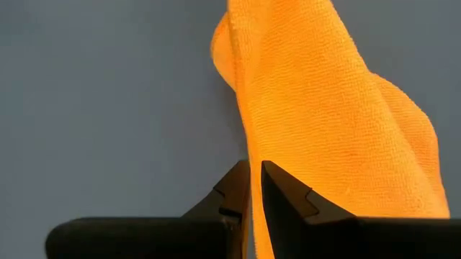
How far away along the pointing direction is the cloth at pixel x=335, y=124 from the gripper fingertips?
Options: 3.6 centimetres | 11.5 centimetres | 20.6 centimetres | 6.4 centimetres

3.6 centimetres

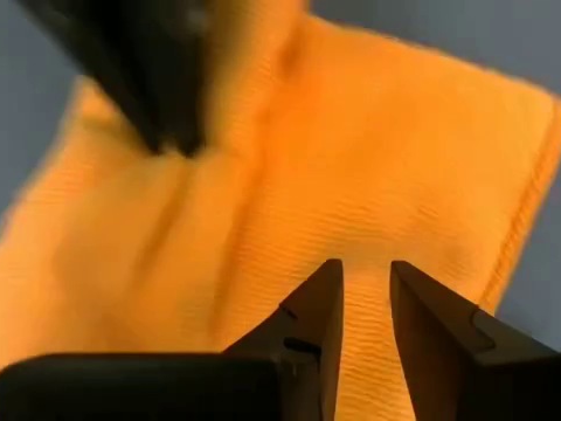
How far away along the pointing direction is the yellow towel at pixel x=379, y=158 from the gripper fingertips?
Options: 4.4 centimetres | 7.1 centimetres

4.4 centimetres

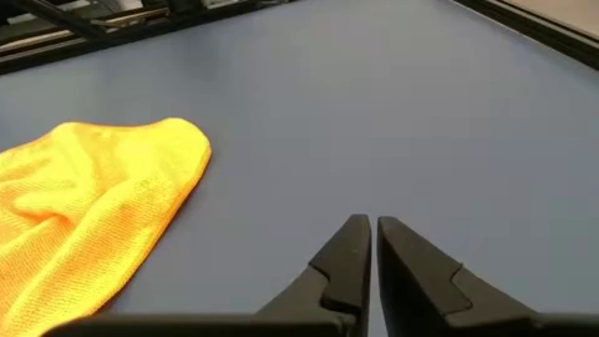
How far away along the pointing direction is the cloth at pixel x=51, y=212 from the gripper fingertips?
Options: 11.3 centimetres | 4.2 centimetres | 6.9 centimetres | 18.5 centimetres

18.5 centimetres

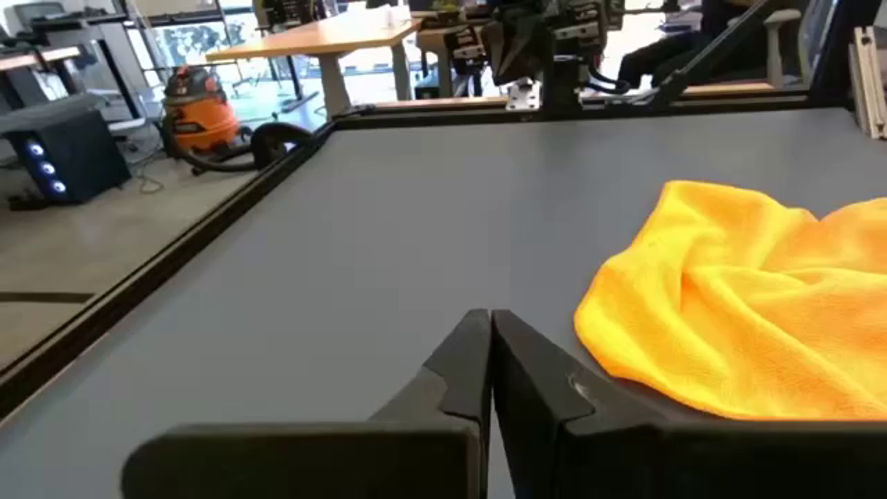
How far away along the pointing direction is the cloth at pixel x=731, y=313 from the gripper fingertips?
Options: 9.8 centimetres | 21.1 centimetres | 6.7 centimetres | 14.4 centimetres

14.4 centimetres

